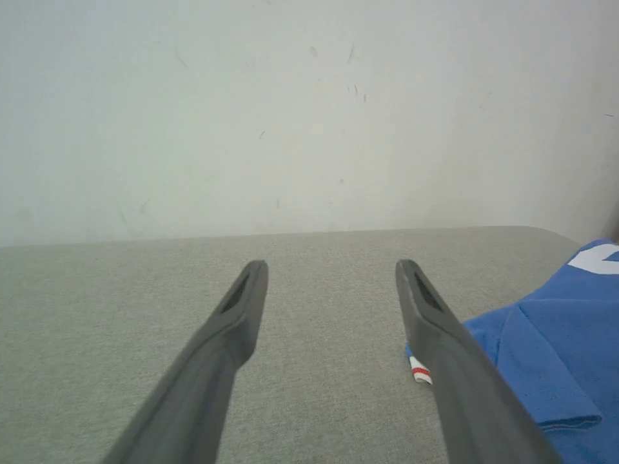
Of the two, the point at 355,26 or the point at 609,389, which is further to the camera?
the point at 355,26

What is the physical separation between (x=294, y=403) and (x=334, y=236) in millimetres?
242

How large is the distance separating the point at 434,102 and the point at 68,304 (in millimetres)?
616

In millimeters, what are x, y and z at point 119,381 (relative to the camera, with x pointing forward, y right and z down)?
(228, -129, 102)

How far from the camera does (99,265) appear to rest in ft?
1.185

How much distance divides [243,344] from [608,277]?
301 mm

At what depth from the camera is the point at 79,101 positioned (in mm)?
476

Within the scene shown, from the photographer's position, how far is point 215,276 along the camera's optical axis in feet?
1.120

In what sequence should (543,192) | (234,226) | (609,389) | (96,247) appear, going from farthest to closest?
(543,192)
(234,226)
(96,247)
(609,389)

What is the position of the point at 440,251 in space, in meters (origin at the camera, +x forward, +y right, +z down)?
(0.397, 0.169, 0.026)

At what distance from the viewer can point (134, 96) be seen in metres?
0.486

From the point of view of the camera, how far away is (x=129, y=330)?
0.271 meters

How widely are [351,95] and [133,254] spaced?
0.412 m

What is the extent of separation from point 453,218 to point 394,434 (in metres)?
0.619

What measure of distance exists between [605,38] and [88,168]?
1021 millimetres

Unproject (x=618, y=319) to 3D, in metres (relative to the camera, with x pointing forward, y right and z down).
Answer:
(0.205, 0.224, 0.064)

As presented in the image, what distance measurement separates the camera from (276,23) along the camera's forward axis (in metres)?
0.473

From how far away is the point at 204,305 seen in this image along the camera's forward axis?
0.299 meters

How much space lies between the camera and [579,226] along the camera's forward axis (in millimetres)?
824

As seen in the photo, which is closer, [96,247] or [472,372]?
[472,372]

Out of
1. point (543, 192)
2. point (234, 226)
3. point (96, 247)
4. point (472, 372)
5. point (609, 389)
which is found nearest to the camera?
point (472, 372)

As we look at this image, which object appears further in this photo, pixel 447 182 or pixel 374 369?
pixel 447 182

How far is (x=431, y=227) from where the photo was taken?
2.359 ft
